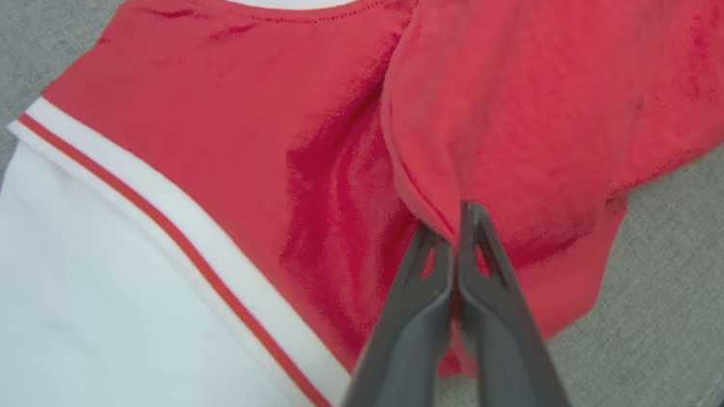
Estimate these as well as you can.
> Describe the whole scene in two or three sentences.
A red and white piece of fabric, which looks like clothing, lies on a grey textured surface. Dark gripper jaws reach in from the bottom and appear to pinch a fold of the red cloth. The red part is bunched up on the right, while the white part lies flatter on the left.
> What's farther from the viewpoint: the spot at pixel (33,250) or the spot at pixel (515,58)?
spot at pixel (33,250)
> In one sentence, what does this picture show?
It shows a dark two-fingered gripper at a fold of red and white cloth lying on a grey surface.
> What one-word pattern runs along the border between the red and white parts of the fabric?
Stripes
